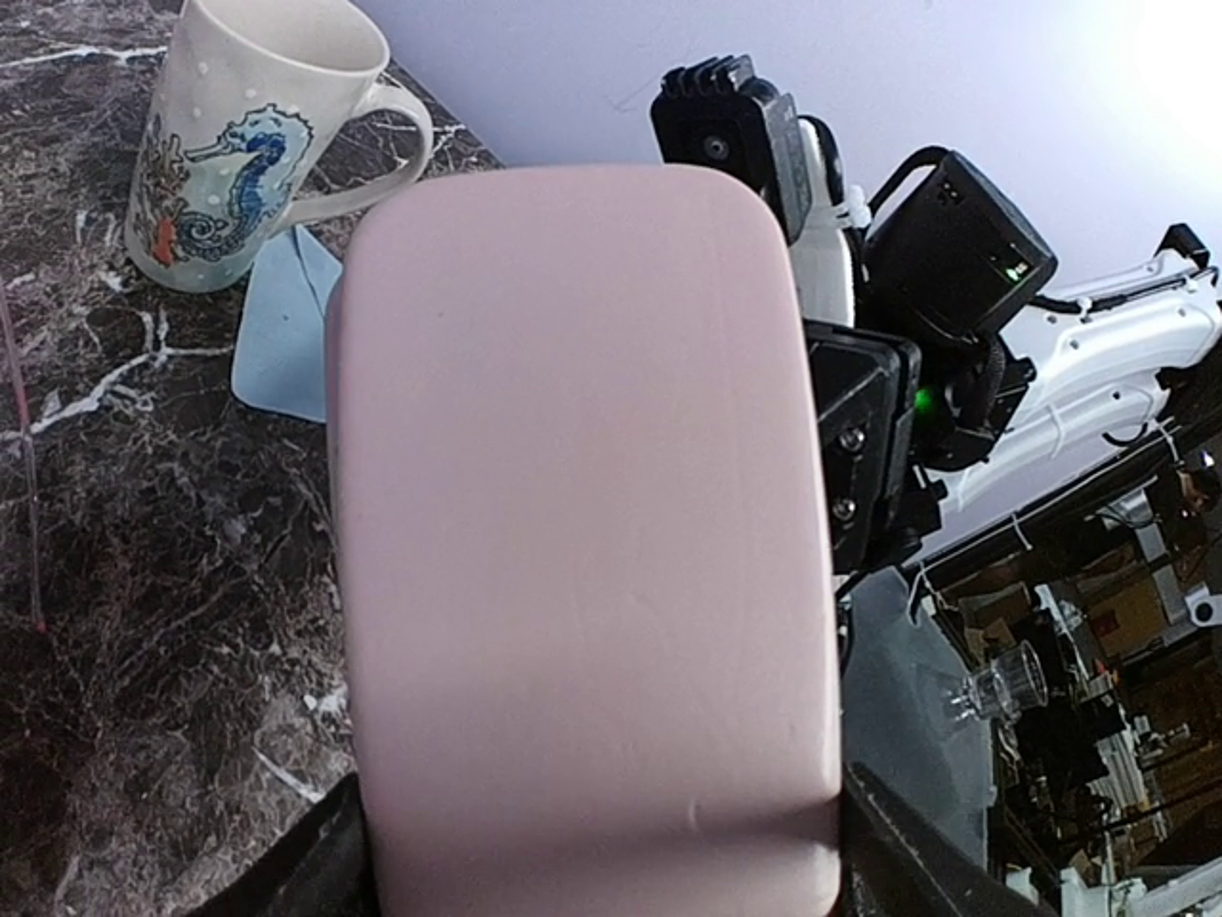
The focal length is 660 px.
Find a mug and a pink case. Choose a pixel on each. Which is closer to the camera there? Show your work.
Mug: at (264, 77), depth ≈ 18.7 cm
Pink case: at (579, 482), depth ≈ 8.6 cm
Depths: 8.6 < 18.7
Closer to the camera: pink case
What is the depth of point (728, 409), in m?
0.088
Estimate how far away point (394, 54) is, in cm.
59.6
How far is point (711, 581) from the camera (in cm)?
8.5
